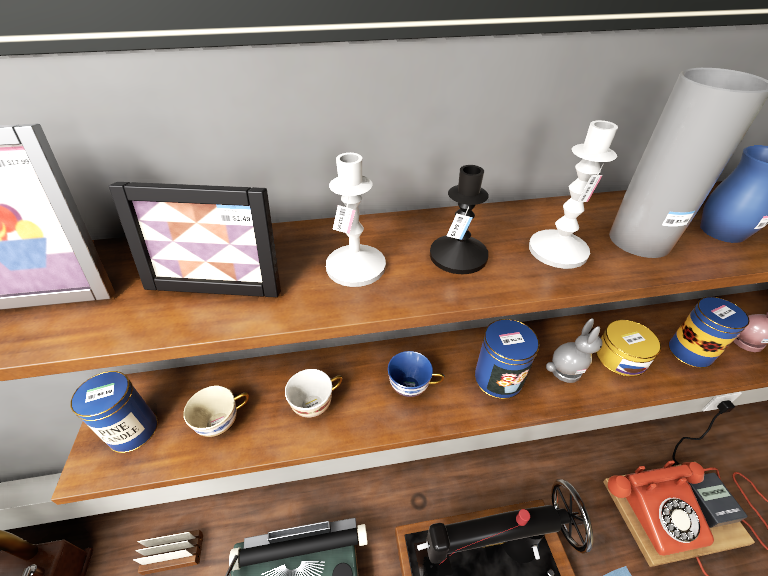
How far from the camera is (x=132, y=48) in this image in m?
0.46

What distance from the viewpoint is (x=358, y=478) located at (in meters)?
1.22

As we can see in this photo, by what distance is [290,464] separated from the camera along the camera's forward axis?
710mm

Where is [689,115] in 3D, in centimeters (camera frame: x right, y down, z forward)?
(35.1, -19.8, 46.4)

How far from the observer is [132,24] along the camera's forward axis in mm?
448

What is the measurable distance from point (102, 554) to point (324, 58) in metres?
1.34

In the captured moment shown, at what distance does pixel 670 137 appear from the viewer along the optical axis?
1.605 ft

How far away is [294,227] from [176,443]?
17.61 inches

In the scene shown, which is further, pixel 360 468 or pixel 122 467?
pixel 360 468

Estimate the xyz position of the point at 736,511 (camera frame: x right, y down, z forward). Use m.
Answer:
(0.948, 0.601, 1.086)

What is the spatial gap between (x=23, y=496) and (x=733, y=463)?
6.520 ft

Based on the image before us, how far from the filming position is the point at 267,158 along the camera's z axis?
22.79 inches

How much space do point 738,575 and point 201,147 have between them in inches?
61.97

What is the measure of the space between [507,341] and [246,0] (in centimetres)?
63.0

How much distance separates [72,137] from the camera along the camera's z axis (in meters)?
0.52

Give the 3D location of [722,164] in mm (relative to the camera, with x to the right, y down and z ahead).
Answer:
(408, -149, 487)

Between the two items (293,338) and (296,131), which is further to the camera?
(296,131)

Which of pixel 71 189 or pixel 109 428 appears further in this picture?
pixel 109 428

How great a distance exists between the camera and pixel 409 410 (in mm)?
771

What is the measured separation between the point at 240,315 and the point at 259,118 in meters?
0.26

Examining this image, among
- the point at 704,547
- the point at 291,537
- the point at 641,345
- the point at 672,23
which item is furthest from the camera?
the point at 704,547

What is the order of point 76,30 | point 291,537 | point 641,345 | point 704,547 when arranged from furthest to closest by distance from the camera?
point 704,547 → point 291,537 → point 641,345 → point 76,30

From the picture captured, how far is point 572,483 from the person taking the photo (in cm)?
121.2
